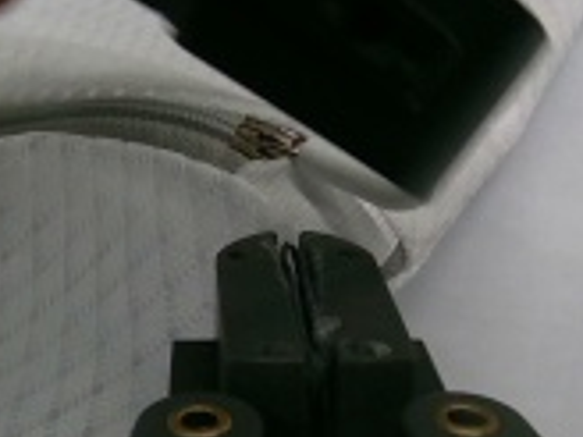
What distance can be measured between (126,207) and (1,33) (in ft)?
0.30

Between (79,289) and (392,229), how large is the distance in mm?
67

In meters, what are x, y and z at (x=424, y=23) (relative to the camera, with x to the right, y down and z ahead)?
(0.013, -0.019, 0.078)

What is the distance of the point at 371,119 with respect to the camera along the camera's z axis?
0.267 feet

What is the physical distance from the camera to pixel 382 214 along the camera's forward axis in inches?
5.87

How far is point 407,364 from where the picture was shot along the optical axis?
0.08 meters

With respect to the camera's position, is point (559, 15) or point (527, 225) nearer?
point (527, 225)

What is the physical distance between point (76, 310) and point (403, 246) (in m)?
0.07

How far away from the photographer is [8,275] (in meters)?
0.17

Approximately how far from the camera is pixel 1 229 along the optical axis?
0.17 meters

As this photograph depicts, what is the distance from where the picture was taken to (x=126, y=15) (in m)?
0.23

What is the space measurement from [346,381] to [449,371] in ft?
0.24

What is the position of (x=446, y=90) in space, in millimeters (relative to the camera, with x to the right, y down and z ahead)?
(16, -13, 81)

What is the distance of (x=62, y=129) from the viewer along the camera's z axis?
18.3 centimetres

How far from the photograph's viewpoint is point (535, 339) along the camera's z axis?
0.15 metres

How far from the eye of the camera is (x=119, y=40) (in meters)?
0.22

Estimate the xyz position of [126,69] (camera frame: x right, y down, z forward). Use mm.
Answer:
(-45, -40, 212)

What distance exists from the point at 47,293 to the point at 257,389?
0.323ft

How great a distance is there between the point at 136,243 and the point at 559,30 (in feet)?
0.44
